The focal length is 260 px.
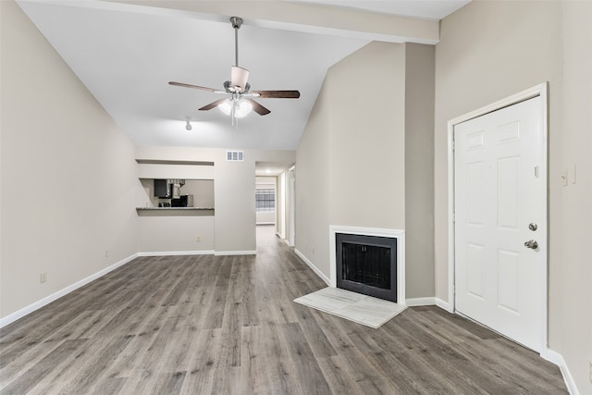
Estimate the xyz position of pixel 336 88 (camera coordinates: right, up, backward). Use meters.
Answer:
(0.57, 1.54, -3.69)

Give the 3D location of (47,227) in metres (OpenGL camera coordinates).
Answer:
(-2.95, -0.35, -3.11)

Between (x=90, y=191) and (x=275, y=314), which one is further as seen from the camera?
(x=90, y=191)

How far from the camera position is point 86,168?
3910 mm

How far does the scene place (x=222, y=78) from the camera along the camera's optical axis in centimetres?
379

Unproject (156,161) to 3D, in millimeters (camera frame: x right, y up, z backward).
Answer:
(-3099, 803, -5824)

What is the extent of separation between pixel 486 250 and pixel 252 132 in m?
4.38

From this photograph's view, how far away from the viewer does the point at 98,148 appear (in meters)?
4.25

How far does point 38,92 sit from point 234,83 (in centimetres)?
240

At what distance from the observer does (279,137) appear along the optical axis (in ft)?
18.4

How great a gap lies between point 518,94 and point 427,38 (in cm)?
122

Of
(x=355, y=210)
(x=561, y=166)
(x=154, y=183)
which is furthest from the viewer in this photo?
(x=154, y=183)

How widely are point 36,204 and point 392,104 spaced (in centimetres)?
421

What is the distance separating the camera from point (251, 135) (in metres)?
5.49

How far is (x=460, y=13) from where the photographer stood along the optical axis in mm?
2652

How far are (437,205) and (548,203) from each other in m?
1.10

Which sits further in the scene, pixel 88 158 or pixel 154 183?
pixel 154 183

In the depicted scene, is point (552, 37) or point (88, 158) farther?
point (88, 158)

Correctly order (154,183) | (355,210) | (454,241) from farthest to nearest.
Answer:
(154,183), (355,210), (454,241)

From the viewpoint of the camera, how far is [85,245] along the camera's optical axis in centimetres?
388

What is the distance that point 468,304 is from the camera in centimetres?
266

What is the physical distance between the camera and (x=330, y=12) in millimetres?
2586

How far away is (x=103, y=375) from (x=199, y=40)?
11.3 ft
